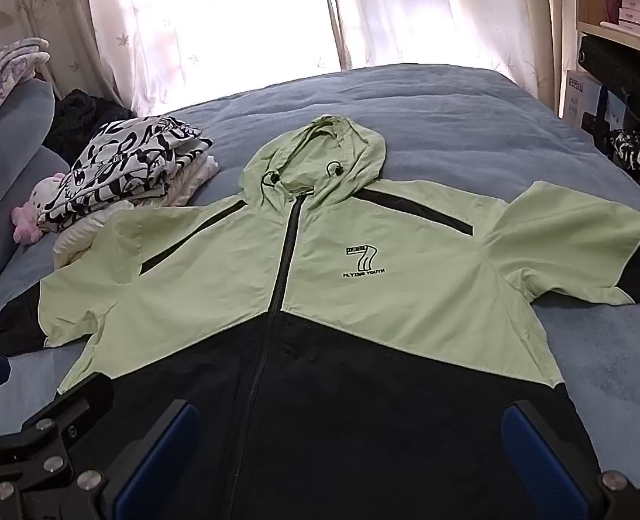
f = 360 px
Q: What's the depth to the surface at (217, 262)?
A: 18.9 inches.
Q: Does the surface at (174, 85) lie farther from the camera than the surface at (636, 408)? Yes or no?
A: Yes.
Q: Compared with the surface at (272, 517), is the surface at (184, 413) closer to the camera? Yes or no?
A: Yes.
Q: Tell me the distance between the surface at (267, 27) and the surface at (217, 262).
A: 43.9 inches.
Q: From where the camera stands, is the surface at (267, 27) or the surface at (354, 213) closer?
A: The surface at (354, 213).
